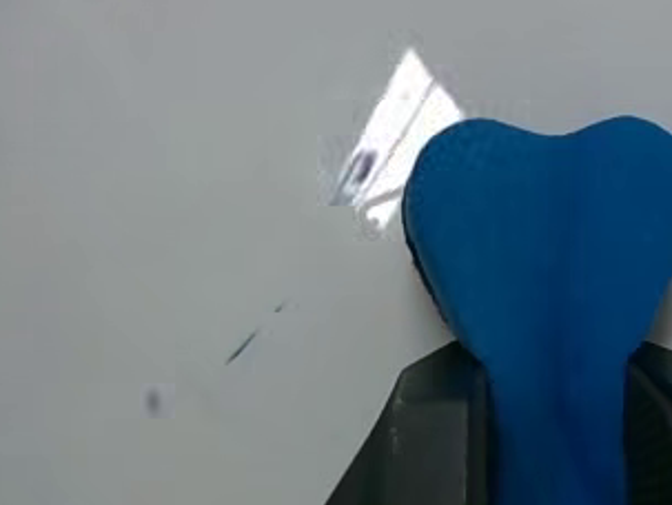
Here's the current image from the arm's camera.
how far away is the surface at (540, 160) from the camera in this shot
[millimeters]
99 millimeters.
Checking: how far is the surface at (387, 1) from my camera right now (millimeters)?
The surface at (387, 1) sits about 125 millimeters away.
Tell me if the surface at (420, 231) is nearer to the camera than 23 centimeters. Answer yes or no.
Yes
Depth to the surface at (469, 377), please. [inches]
It's roughly 3.4 inches from the lens.
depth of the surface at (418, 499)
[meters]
Around 0.068 meters.
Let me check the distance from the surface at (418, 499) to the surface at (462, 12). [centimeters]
It comes to 7.6 centimeters.
